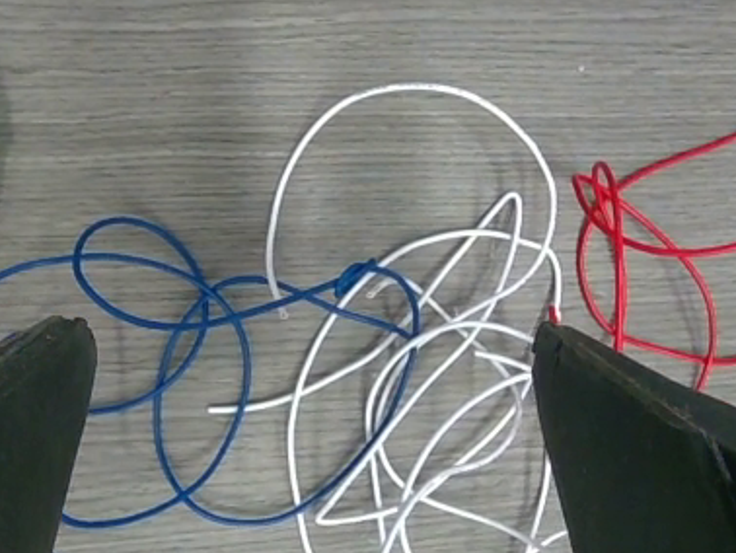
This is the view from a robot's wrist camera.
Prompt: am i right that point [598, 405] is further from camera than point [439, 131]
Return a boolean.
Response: False

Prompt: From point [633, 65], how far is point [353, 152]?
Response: 9.4 cm

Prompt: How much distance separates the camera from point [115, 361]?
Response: 22.3 cm

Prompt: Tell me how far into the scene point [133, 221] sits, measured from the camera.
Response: 21.1 cm

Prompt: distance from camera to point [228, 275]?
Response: 22.6 cm

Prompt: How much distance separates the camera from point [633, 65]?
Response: 24.2 cm

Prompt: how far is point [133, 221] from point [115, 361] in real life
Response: 4.3 cm

